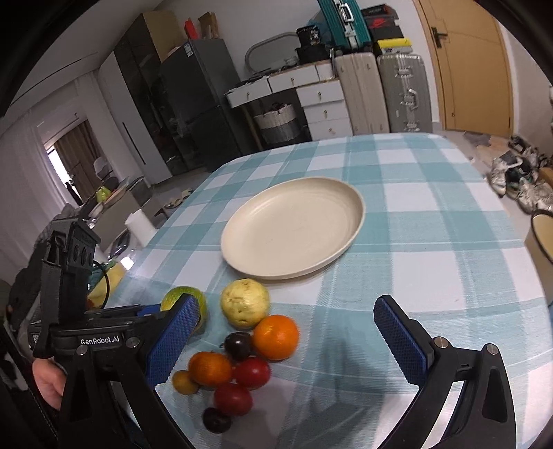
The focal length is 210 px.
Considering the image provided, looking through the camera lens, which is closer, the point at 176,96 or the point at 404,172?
the point at 404,172

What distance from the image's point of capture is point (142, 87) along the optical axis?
1633 mm

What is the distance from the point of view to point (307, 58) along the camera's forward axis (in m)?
1.171

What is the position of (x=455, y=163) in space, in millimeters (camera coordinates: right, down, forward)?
(328, -149, 297)

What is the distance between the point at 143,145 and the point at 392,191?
129.69 inches

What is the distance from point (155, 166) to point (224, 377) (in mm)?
3318

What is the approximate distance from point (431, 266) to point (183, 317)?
0.224 m

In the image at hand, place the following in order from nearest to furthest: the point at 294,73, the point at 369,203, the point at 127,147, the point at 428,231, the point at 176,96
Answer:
1. the point at 428,231
2. the point at 369,203
3. the point at 294,73
4. the point at 176,96
5. the point at 127,147

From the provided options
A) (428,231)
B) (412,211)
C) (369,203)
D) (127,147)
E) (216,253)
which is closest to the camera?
(428,231)

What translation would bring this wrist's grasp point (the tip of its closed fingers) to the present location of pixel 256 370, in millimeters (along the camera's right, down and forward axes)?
(-25, 67, 15)

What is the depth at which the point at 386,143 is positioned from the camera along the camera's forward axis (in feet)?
1.402

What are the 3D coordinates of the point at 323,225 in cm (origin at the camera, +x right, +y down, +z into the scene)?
(4.9, -1.9, 28.1)

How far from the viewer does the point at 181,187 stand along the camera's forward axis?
2.266 m

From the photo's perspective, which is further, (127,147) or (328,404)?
(127,147)

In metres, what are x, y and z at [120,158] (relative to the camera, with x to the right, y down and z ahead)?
(-2.588, -1.263, 2.360)

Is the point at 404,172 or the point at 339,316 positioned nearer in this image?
the point at 339,316

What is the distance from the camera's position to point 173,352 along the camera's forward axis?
7.4 centimetres

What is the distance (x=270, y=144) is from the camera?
1810 mm

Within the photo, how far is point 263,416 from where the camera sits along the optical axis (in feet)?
0.434

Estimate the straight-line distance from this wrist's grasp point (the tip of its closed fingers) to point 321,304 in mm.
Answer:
84

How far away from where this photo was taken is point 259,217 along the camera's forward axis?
341 millimetres

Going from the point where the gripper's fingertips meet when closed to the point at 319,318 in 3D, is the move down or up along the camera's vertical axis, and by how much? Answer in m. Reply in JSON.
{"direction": "down", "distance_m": 0.039}

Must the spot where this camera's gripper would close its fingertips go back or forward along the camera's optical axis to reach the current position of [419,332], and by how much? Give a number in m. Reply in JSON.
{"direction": "back", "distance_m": 0.060}

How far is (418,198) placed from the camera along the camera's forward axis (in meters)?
0.264

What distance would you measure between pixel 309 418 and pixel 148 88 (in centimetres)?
299.9

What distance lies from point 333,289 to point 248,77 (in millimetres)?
2375

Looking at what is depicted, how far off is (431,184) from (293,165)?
0.991 feet
